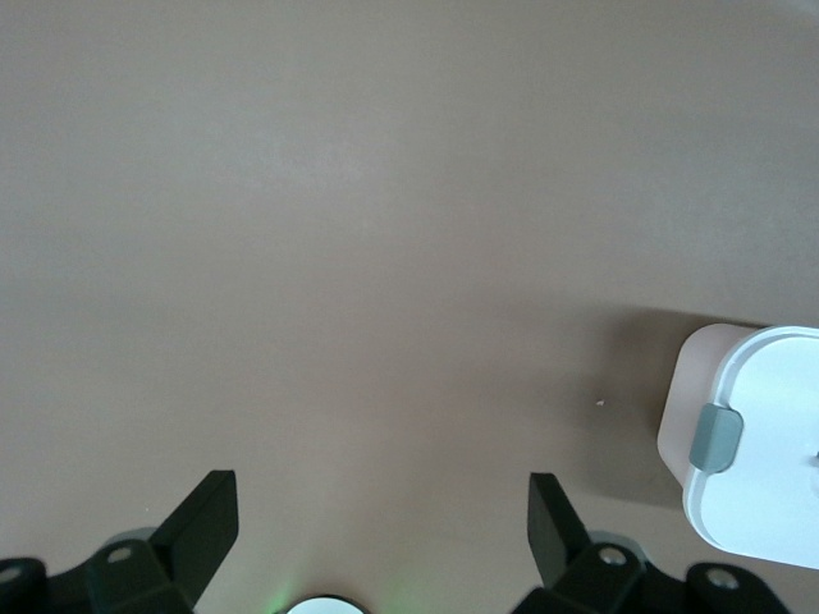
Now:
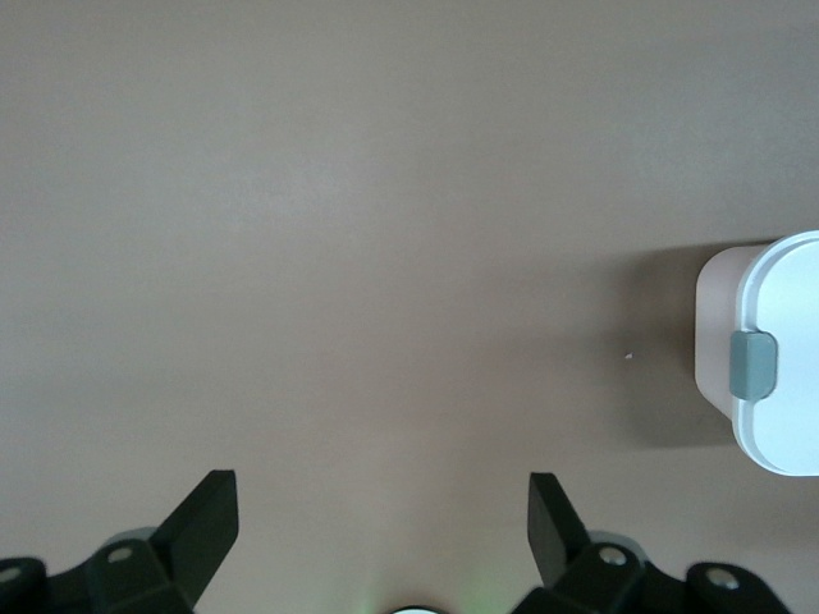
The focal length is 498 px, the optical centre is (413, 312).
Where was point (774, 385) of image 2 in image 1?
[731, 463]
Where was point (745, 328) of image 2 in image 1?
[717, 402]
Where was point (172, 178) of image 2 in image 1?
[200, 121]
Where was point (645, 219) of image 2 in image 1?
[647, 276]
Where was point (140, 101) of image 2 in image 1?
[187, 38]
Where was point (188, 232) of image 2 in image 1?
[204, 178]
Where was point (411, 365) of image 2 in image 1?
[390, 361]
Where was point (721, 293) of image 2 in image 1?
[702, 364]
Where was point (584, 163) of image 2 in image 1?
[603, 208]
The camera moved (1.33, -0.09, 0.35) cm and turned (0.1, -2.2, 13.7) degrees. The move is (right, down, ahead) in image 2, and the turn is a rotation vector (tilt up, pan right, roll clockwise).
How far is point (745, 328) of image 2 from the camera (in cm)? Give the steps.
Same point in image 1: (717, 402)
Lens distortion: small
Without the rotation = (717, 402) rotated by (-0.1, 2.2, -13.7) degrees = (757, 326)
Parallax in x = 757 - 745 = 12 px
Pixels from centre = 757 - 413 = 344 px
Depth = (focal length × move right - pixels from centre × move ahead) / parallax = (498 × 1.33 - 344 × 0.35) / 12 = (662.34 - 120.4) / 12 = 541.94 / 12 = 45.2 cm
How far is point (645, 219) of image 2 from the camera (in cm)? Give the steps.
Same point in image 1: (647, 276)
Lens distortion: small
Without the rotation = (647, 276) rotated by (-0.1, 2.2, -13.7) degrees = (655, 219)
Parallax in x = 655 - 645 = 10 px
Pixels from centre = 655 - 413 = 242 px
Depth = (focal length × move right - pixels from centre × move ahead) / parallax = (498 × 1.33 - 242 × 0.35) / 10 = (662.34 - 84.7) / 10 = 577.64 / 10 = 57.8 cm
